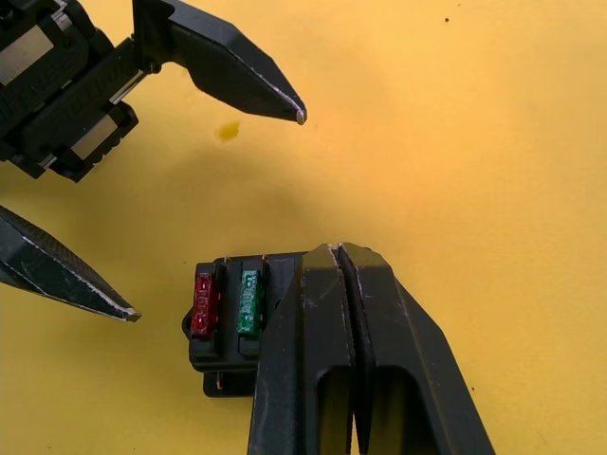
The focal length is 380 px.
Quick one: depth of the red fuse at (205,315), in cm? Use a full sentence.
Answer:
The red fuse at (205,315) lies at roughly 11.9cm from the camera.
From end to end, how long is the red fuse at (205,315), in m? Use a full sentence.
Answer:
Lengthwise, the red fuse at (205,315) comes in at around 0.021m.
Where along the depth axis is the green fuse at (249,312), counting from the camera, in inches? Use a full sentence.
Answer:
Looking through the camera, the green fuse at (249,312) is about 4.7in away.
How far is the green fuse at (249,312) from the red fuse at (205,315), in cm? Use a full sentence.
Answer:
As the crow flies, the green fuse at (249,312) to the red fuse at (205,315) is 1.4cm.
